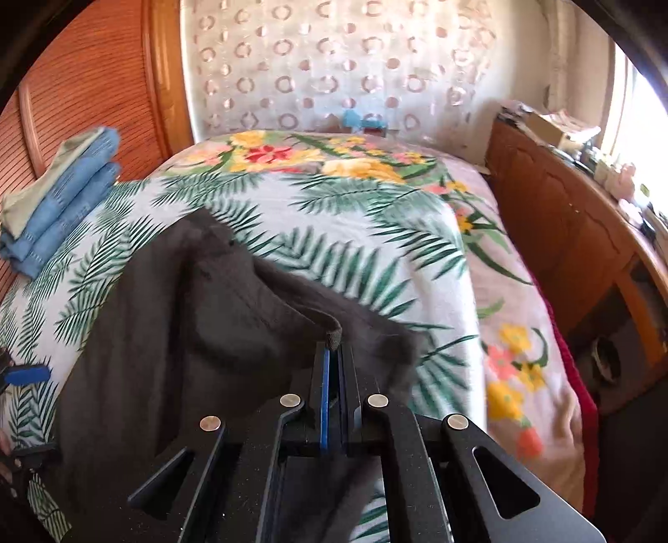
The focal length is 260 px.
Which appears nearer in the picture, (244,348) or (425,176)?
(244,348)

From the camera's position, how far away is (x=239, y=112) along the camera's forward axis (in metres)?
1.61

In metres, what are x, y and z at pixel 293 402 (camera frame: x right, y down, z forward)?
(-0.013, 0.038, 0.080)

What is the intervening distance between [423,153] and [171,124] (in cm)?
187.2

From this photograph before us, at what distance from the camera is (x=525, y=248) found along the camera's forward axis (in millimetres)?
1131

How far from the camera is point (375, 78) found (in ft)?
4.39

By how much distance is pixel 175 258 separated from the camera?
0.510 ft

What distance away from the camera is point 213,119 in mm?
1658

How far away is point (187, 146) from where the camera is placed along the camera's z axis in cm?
175.9

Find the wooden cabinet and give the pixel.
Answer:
(564, 234)

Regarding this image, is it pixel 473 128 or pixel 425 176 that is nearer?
pixel 425 176

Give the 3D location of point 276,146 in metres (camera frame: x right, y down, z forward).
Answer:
(-0.239, -0.609, 0.993)

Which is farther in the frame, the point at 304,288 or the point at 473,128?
the point at 473,128

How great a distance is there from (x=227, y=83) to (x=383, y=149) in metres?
1.48

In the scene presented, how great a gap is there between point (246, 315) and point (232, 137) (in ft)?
4.12

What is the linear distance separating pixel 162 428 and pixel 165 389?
0.02 m

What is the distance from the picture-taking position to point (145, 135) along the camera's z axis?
32.31 inches

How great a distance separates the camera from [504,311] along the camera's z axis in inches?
17.09
